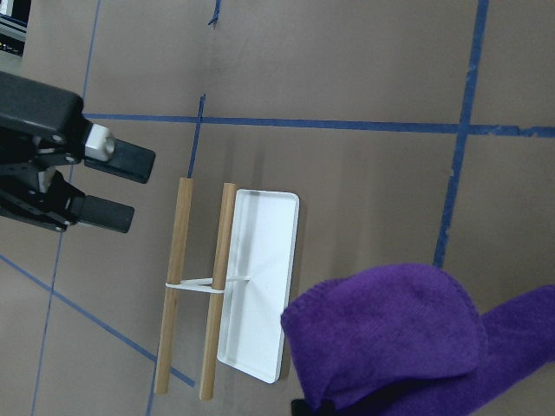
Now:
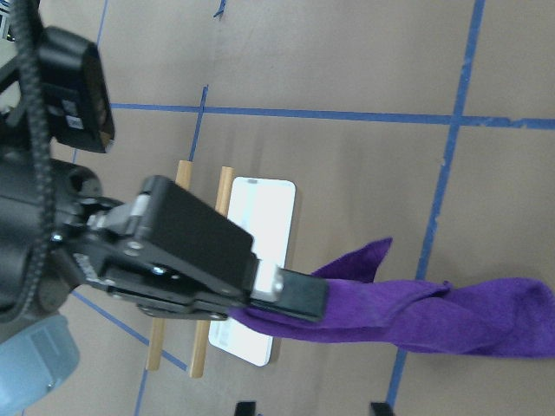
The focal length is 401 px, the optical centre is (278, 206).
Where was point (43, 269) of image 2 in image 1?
moved
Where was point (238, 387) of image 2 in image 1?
[248, 405]
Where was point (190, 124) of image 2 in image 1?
[188, 135]
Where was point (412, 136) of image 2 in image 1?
[418, 146]
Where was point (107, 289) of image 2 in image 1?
moved
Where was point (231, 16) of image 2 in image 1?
[226, 23]
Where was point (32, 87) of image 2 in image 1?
moved
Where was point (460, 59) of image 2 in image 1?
[465, 65]
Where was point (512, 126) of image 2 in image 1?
[523, 134]
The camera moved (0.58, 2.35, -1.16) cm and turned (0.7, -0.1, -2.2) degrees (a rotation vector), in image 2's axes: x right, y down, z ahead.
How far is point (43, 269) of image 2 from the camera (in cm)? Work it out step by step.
Match in image 1: it moved, so can't triangulate
Depth ≈ 17.1 cm
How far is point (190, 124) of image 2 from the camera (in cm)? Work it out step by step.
Match in image 1: (188, 135)
Lens distortion: small
With the camera's turn undone = (188, 135) rotated by (-0.7, 0.1, 2.2) degrees = (192, 137)
Parallax in y = 137 - 124 = 13 px
Pixels from centre = 137 - 206 = -69 px
Depth = (focal length · move down - pixels from centre · move ahead) / parallax = (401 · 2.35 - (-69) · (-1.16)) / 13 = (942.35 - 80.04) / 13 = 862.31 / 13 = 66.3 cm
